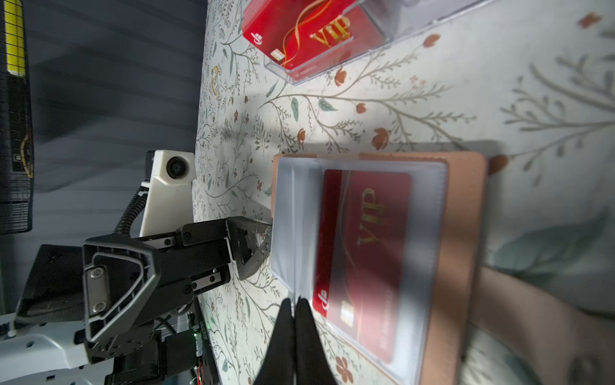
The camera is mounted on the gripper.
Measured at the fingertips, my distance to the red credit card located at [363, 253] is 5 centimeters.
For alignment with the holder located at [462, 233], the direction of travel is right.
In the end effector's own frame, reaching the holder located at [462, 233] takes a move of 7 centimeters to the right, 3 centimeters up and 1 centimeter forward.
